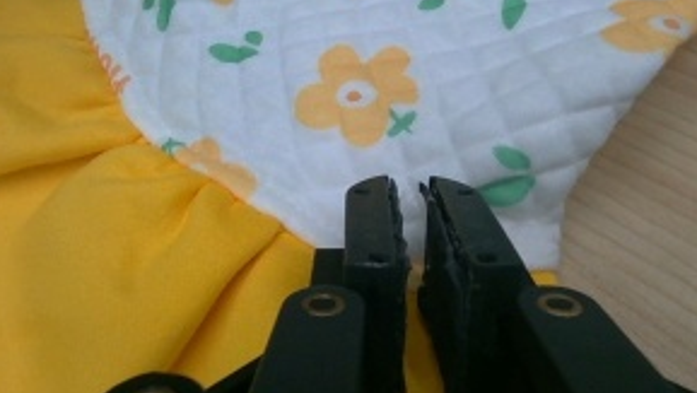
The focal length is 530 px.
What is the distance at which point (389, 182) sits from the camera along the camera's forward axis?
0.093m

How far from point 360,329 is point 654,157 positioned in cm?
10.1

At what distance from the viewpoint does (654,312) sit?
0.110 metres

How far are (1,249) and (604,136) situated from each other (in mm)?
116

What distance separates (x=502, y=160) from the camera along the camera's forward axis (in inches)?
3.75

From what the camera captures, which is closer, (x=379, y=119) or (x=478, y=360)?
(x=478, y=360)

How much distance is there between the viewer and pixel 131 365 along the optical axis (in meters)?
0.085

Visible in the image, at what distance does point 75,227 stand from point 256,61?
0.054m

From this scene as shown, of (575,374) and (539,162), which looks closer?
(575,374)

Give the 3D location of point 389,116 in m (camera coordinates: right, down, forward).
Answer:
(0.008, -0.015, 0.102)

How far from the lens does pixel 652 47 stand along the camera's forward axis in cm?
9.8

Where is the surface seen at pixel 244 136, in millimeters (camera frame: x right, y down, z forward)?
(-21, -13, 109)

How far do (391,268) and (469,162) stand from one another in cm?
3.2

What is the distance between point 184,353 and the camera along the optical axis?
8.9cm

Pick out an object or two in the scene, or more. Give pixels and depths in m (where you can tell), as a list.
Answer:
- white cloth (408,208)
- skirt (10,198): 0.118 m

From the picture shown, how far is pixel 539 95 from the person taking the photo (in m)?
0.099

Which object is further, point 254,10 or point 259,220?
point 254,10

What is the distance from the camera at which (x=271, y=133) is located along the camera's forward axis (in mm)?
108
